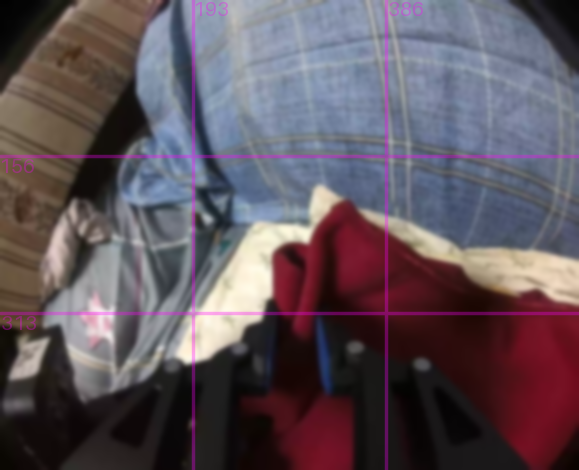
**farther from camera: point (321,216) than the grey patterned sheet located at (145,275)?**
no

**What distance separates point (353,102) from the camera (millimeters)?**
Approximately 146 millimetres.

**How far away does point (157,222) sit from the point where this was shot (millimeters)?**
Estimated at 302 millimetres.

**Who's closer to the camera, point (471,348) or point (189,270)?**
Closer: point (471,348)

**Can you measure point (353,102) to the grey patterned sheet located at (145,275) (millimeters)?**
Straight line: 343 millimetres.

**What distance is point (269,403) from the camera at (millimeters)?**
Estimated at 112 millimetres.

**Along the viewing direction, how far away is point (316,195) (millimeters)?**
Approximately 209 millimetres.

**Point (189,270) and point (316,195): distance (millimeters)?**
Somewhere around 200 millimetres.

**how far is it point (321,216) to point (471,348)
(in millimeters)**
Best guess: 178 millimetres.

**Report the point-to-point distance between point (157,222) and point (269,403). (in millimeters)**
Somewhere around 306 millimetres.

